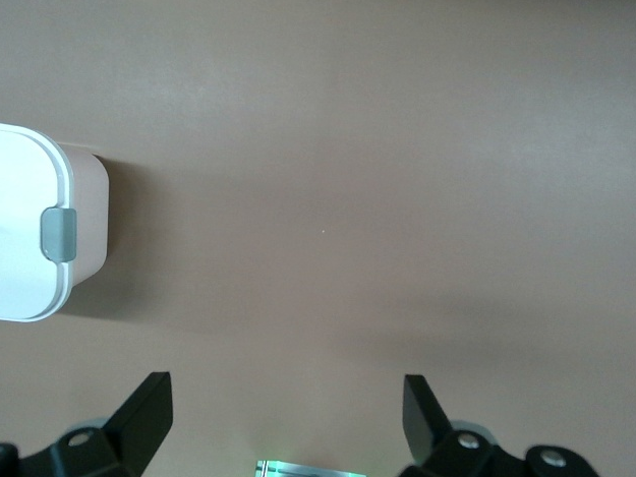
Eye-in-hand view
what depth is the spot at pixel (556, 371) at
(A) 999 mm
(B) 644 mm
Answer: B
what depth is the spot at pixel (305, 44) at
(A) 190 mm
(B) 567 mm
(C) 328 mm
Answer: B
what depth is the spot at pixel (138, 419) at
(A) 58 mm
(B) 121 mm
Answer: B
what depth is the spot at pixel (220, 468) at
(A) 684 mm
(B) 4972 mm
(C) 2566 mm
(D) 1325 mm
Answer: A
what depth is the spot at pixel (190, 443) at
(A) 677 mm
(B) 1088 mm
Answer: A
